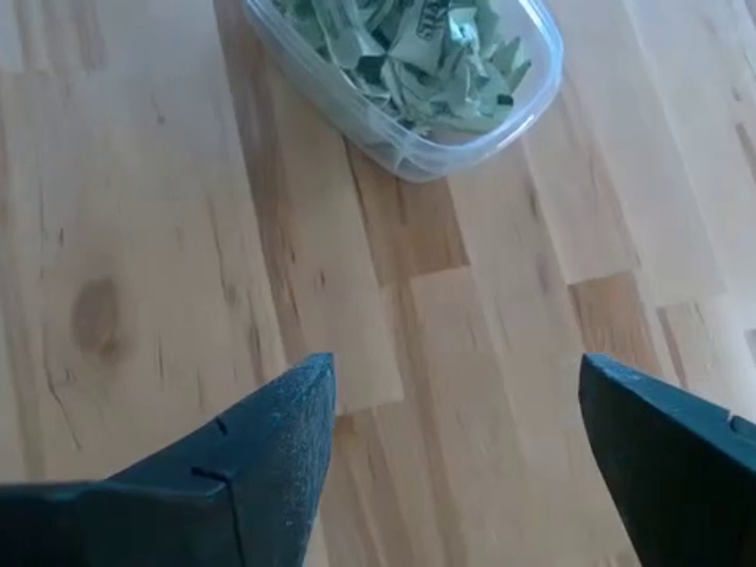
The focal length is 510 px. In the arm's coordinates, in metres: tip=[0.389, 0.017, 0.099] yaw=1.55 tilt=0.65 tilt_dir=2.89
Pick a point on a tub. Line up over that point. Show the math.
Tub: at (424, 79)
Where the gripper would land: (392, 397)
Offset right in the picture ≈ 0.005 m
Offset up in the picture ≈ 0.119 m
Picture right, in the arm's axes = (cos(yaw), sin(yaw)) = (cos(1.55), sin(1.55)) = (0.021, 1.000)
Picture up, in the arm's axes = (-sin(yaw), cos(yaw)) = (-1.000, 0.021)
Move = offset right × picture right + offset up × picture up = 0.005 × (0.021, 1.000) + 0.119 × (-1.000, 0.021) = (-0.119, 0.007) m
Target = tip + move = (0.389, 0.017) + (-0.119, 0.007) = (0.270, 0.024) m
Distance to move = √((-0.119)² + 0.007²) = 0.119 m
Lined up before moving (within 0.02 m)? 0.119 ≥ 0.02, so no
